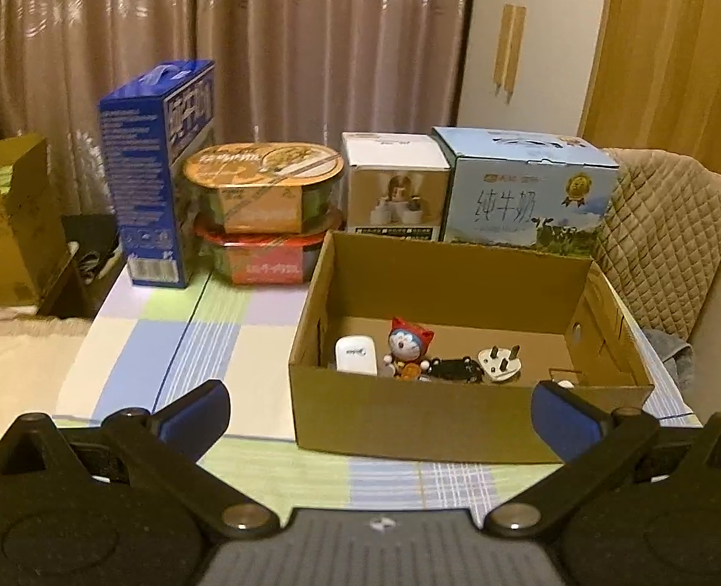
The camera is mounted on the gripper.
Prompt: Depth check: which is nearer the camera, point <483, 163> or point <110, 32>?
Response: point <483, 163>

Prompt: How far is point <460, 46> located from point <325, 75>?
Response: roughly 452 millimetres

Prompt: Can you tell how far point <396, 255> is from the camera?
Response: roughly 540 millimetres

